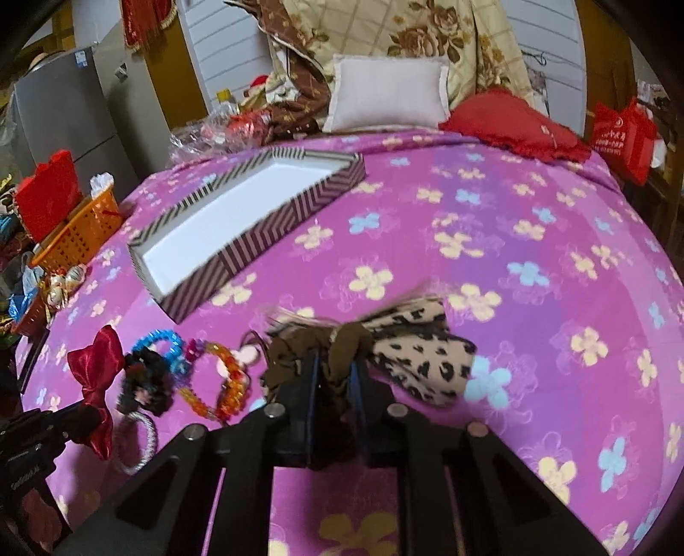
Operator: Determine the additional camera distance of the spot at (251, 300) over the spot at (205, 397).
Robot: 2.4 inches
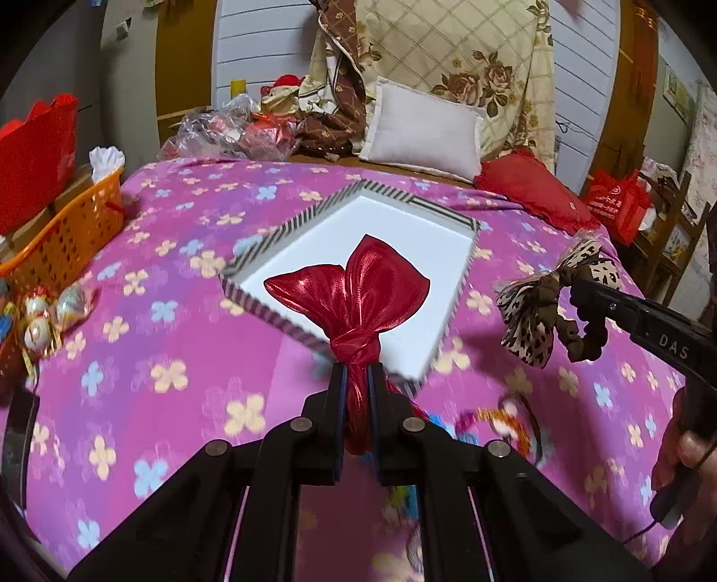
Operator: Determine the additional camera distance of the spot at (364, 189) over the spot at (432, 344).
Robot: 7.9 inches
